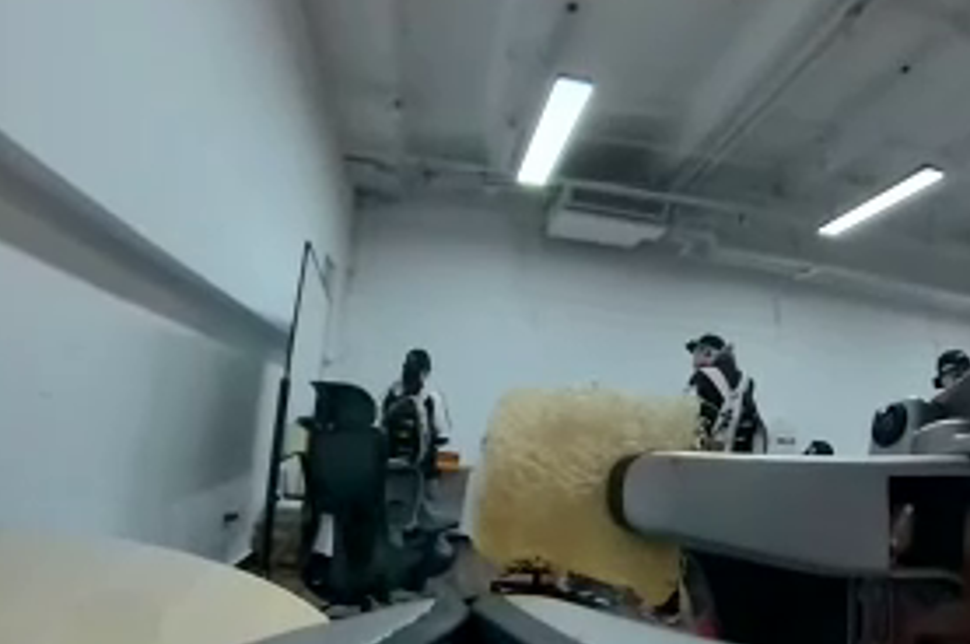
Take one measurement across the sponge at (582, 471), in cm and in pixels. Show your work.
Real size ≈ 6.3 cm
Endpoints: (570, 576), (592, 385)
Size in pixels = √((592 - 570)² + (576 - 385)²) = 192 px
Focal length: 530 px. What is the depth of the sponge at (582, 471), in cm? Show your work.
Distance = focal length × real size / size in pixels = 530 × 6.3 / 192 = 17.4 cm
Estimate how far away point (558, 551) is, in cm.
15.7
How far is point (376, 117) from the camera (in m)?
3.40
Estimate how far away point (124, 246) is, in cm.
144.3
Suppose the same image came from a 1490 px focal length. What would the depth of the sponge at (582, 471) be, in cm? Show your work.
Distance = focal length × real size / size in pixels = 1490 × 6.3 / 192 = 48.9 cm
